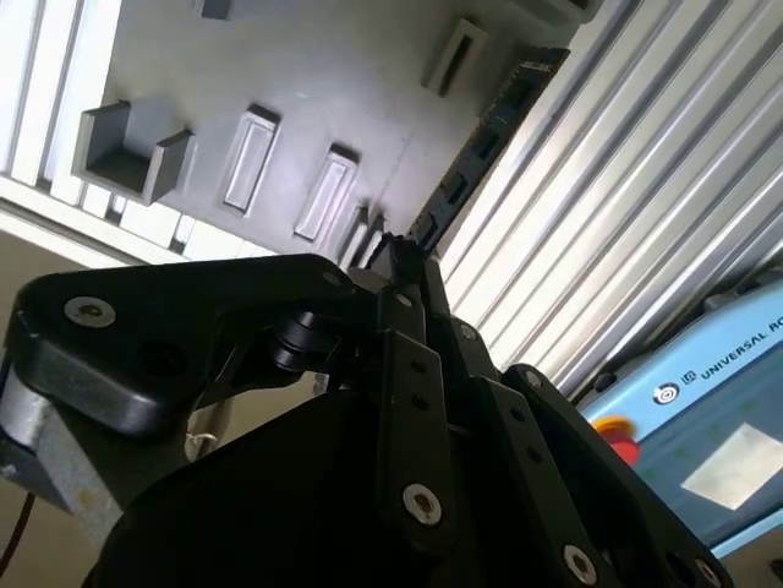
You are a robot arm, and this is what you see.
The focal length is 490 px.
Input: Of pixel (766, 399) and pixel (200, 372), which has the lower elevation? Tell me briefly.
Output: It's pixel (766, 399).
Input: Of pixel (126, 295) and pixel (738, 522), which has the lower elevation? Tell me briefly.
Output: Pixel (738, 522) is lower.
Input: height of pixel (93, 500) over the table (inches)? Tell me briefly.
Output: It's 9.2 inches up.
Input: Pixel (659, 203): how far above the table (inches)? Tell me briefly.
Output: Its height is 0.0 inches.
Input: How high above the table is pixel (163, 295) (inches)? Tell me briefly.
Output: Its height is 8.1 inches.
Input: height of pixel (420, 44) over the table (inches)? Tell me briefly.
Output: It's 0.0 inches up.
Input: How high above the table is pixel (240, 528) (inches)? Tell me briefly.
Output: It's 9.4 inches up.
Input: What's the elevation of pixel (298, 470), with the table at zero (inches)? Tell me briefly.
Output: Its height is 8.9 inches.
